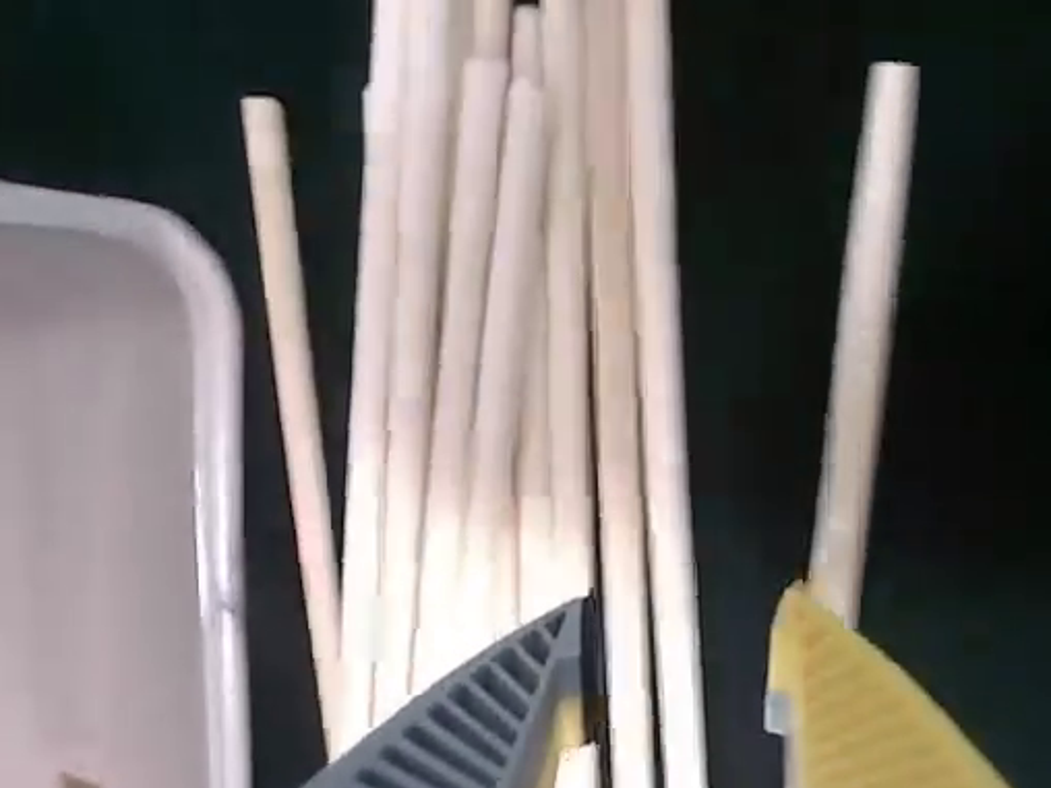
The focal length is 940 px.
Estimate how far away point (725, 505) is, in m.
0.140
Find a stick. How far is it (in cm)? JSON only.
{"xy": [263, 123], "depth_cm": 14.3}
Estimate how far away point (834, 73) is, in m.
0.123
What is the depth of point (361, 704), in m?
0.164
